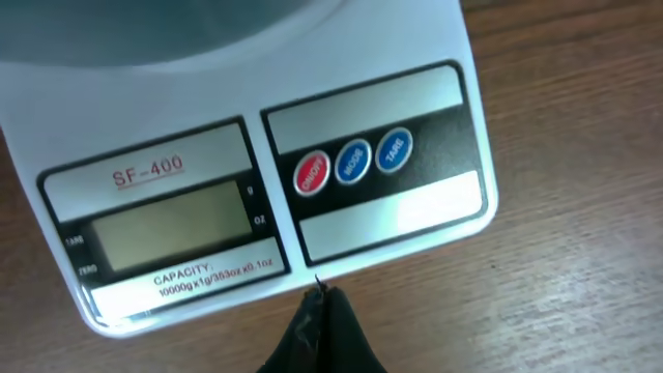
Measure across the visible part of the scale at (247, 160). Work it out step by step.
Physical span ≈ 15.4 cm
Edges: (21, 181), (480, 97)
Apparent span = √((480 − 21)² + (181 − 97)²) = 467 px
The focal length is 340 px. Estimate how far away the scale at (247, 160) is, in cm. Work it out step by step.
Distance from the camera = focal length × physical span / apparent span = 340 × 15.4 / 467 = 11.2 cm
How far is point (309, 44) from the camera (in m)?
0.11
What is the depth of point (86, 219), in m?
0.11
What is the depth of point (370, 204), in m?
0.12
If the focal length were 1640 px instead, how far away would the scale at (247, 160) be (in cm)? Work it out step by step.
Distance from the camera = focal length × physical span / apparent span = 1640 × 15.4 / 467 = 54.1 cm
